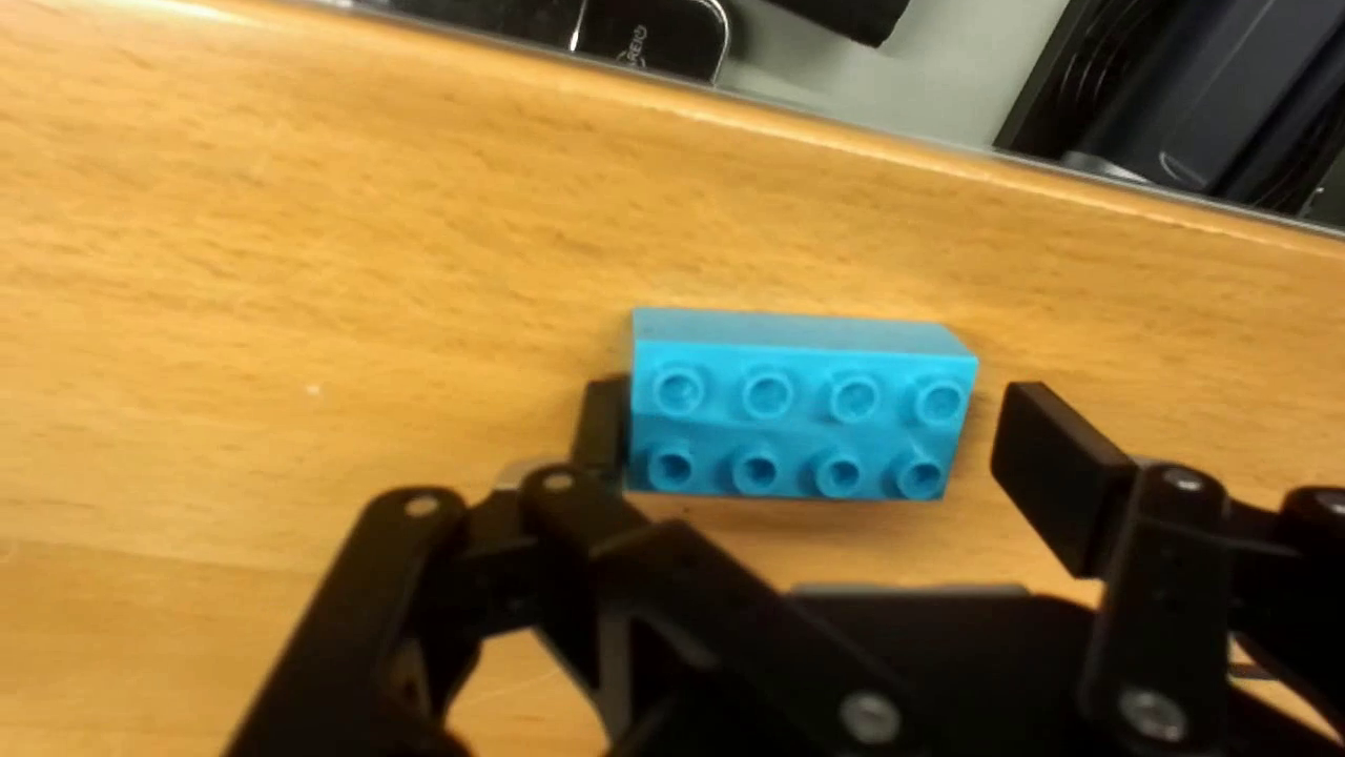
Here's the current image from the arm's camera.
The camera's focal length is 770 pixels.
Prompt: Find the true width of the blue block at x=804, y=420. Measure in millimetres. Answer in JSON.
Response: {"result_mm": 39}

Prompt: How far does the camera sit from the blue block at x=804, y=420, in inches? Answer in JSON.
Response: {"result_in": 6.1}

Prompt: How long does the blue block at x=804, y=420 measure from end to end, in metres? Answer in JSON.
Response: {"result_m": 0.067}

